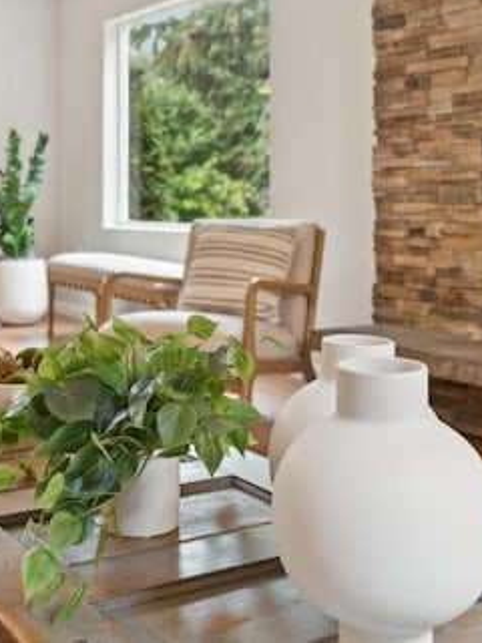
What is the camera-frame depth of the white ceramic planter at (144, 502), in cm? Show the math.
Opposite edges: (152, 459), (151, 538)
Physical size across the view ≈ 10.4 cm
Size in the image = √((152 − 151)² + (538 − 459)²) = 79 px
Focal length ≈ 920 px
Depth = focal length × physical size / size in the image = 920 × 10.4 / 79 = 121.1 cm
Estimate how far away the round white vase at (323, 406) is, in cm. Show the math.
Opposite edges: (269, 466), (394, 341)
Physical size across the view ≈ 23.5 cm
Size in the image = √((394 − 269)² + (466 − 341)²) = 177 px
Depth = focal length × physical size / size in the image = 920 × 23.5 / 177 = 122.1 cm
